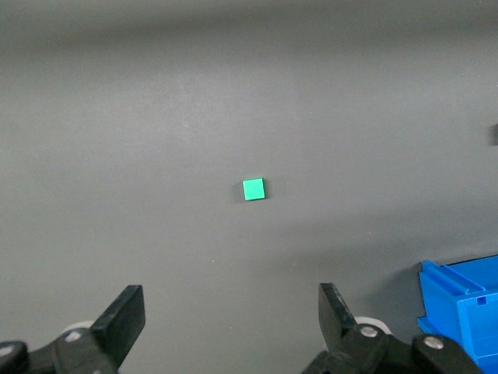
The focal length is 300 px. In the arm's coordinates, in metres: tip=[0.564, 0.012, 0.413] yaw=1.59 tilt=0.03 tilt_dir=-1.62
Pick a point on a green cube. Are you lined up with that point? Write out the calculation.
Green cube: at (253, 186)
Where the gripper would land: (252, 204)
Offset right in the picture ≈ 0.002 m
Offset up in the picture ≈ 0.034 m
Picture right, in the arm's axes = (cos(yaw), sin(yaw)) = (cos(1.59), sin(1.59)) = (-0.019, 1.000)
Picture up, in the arm's axes = (-sin(yaw), cos(yaw)) = (-1.000, -0.019)
Move = offset right · picture right + offset up · picture up = 0.002 · (-0.019, 1.000) + 0.034 · (-1.000, -0.019) = (-0.034, 0.001) m
Goal = tip + move = (0.564, 0.012) + (-0.034, 0.001) = (0.530, 0.013) m
Length of the move = √((-0.034)² + 0.001²) = 0.034 m
Lined up (within 0.02 m)? 0.034 ≥ 0.02, so no
